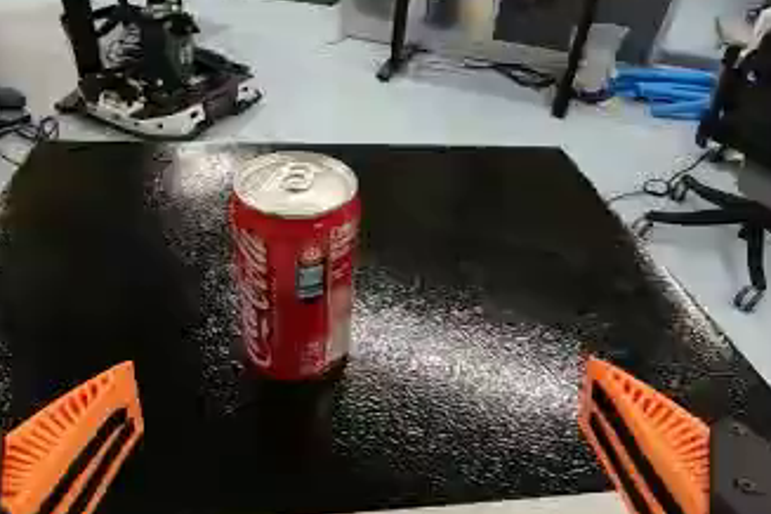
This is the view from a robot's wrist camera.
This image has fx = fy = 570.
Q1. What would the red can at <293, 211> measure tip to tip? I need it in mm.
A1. Approximately 115 millimetres.

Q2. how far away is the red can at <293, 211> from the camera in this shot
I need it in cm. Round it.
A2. I'd estimate 23 centimetres.

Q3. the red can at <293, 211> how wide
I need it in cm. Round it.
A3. I'd put it at 5 centimetres.

